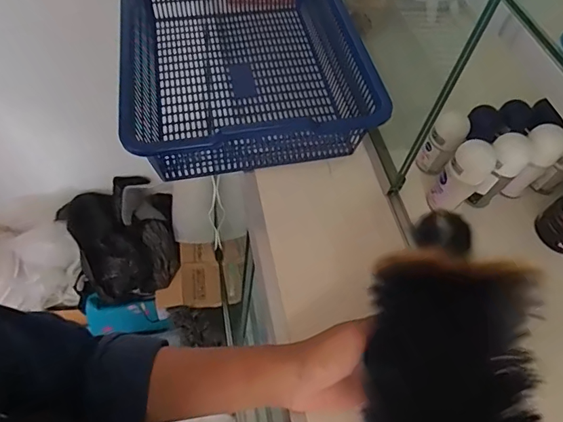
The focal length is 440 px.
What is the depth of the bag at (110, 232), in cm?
128.6
